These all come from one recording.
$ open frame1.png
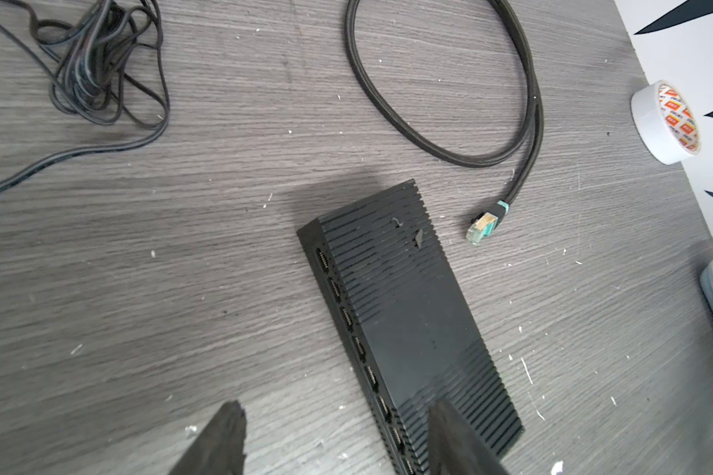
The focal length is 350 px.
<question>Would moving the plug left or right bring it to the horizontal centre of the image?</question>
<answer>Left</answer>
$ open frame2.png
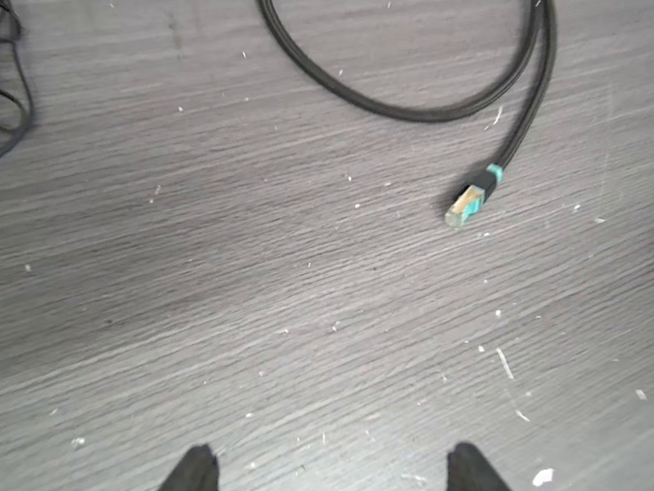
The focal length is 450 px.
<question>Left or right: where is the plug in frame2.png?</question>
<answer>Right</answer>
